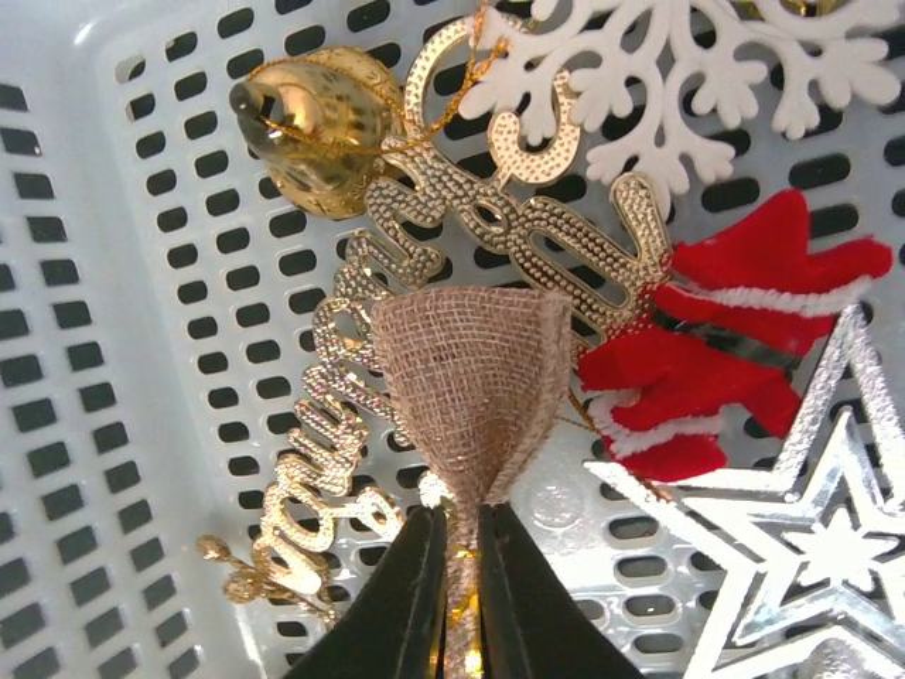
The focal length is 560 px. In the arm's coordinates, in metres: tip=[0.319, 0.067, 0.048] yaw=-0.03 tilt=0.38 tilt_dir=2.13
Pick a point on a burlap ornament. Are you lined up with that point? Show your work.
Burlap ornament: at (474, 375)
Where the gripper would land: (494, 462)
Error right in the picture ≈ 0.000 m
Error up in the picture ≈ 0.026 m
Picture right, in the arm's axes = (cos(yaw), sin(yaw)) = (cos(-0.03), sin(-0.03)) = (1.000, -0.030)
Picture up, in the arm's axes = (-sin(yaw), cos(yaw)) = (0.030, 1.000)
Move = error right × picture right + error up × picture up = 0.000 × (1.000, -0.030) + 0.026 × (0.030, 1.000) = (0.001, 0.026) m
Target = tip + move = (0.319, 0.067) + (0.001, 0.026) = (0.320, 0.093) m
Distance to move = √(0.001² + 0.026²) = 0.026 m
Lined up (within 0.02 m)? 0.026 ≥ 0.02, so no
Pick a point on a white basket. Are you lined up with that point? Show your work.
White basket: at (99, 326)
Where the gripper would land: (494, 462)
Error right in the picture ≈ -0.099 m
Error up in the picture ≈ 0.031 m
Picture right, in the arm's axes = (cos(yaw), sin(yaw)) = (cos(-0.03), sin(-0.03)) = (1.000, -0.030)
Picture up, in the arm's axes = (-sin(yaw), cos(yaw)) = (0.030, 1.000)
Move = error right × picture right + error up × picture up = -0.099 × (1.000, -0.030) + 0.031 × (0.030, 1.000) = (-0.098, 0.034) m
Target = tip + move = (0.319, 0.067) + (-0.098, 0.034) = (0.221, 0.101) m
Distance to move = √((-0.098)² + 0.034²) = 0.104 m
Lined up (within 0.02 m)? 0.104 ≥ 0.02, so no
